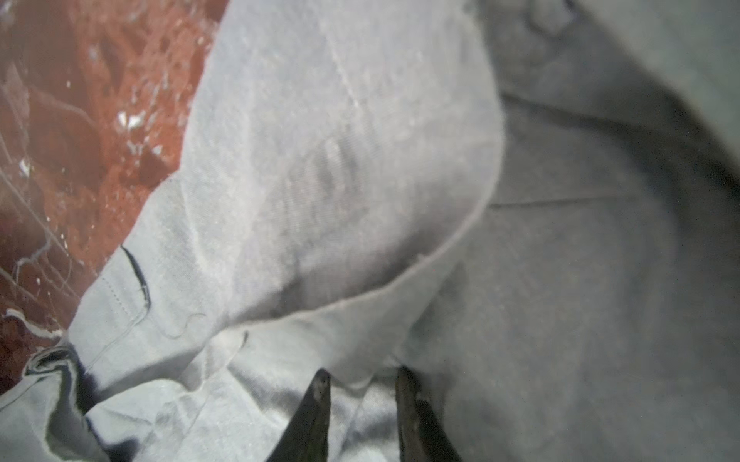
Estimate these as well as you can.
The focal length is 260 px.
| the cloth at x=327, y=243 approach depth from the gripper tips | 0.8 inches |
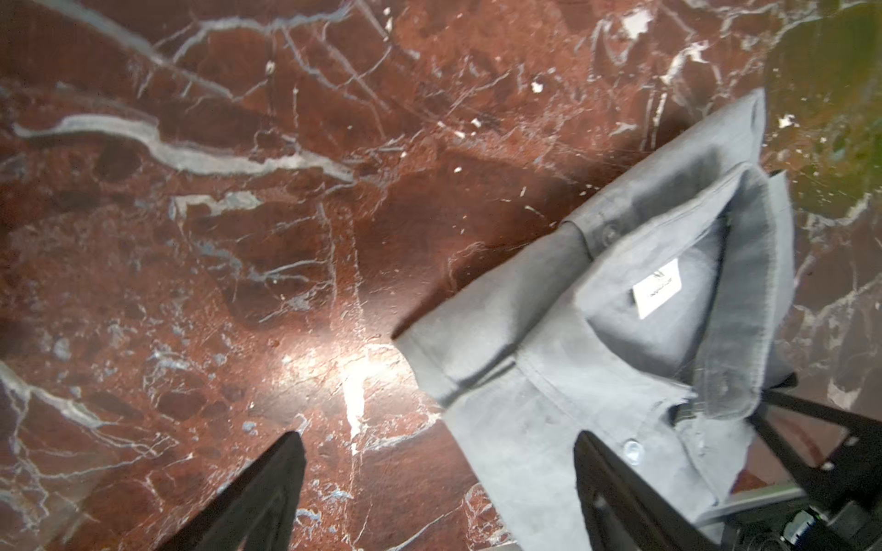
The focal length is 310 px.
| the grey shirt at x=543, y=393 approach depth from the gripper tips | 2.5 inches |
